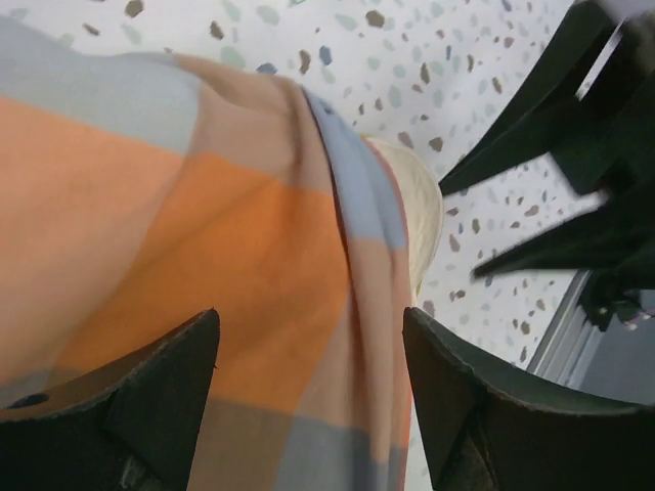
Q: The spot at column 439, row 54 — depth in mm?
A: 403 mm
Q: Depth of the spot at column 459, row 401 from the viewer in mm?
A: 89 mm
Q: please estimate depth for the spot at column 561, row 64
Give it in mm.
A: 187 mm
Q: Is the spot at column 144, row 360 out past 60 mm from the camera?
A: yes
